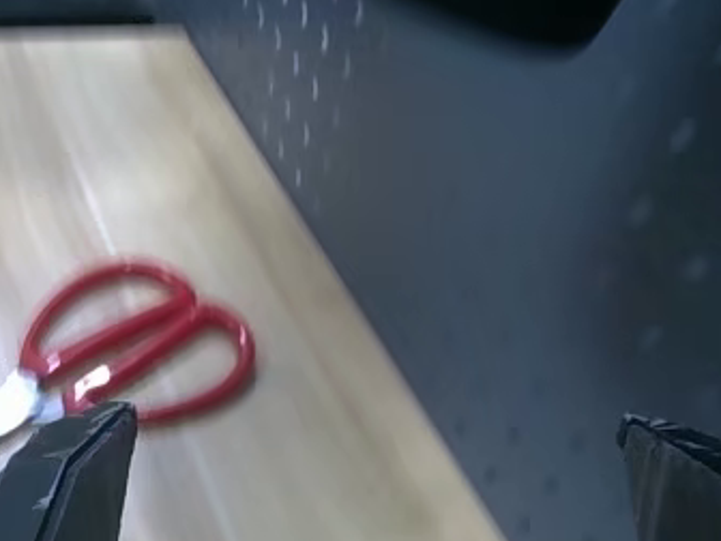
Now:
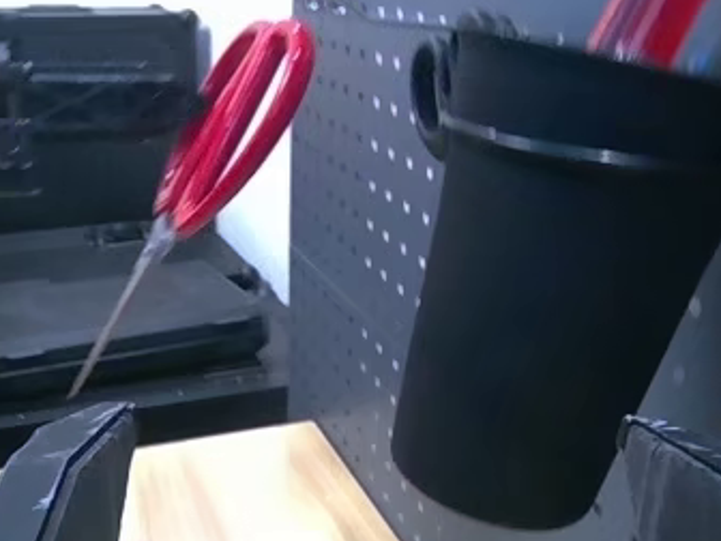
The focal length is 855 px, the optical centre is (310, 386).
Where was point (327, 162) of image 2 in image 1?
out of view
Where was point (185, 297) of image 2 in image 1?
out of view
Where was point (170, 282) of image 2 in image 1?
out of view
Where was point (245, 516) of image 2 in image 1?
[89, 133]
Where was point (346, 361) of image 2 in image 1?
out of view
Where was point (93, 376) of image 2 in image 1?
out of view
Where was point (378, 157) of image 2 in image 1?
out of view
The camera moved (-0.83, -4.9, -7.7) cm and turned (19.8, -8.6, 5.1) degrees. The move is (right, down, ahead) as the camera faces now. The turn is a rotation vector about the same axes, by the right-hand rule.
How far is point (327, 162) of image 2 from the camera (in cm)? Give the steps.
In image 1: out of view, so can't triangulate
Depth ≈ 57.9 cm
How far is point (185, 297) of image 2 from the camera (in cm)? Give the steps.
In image 1: out of view, so can't triangulate
Depth ≈ 104.0 cm
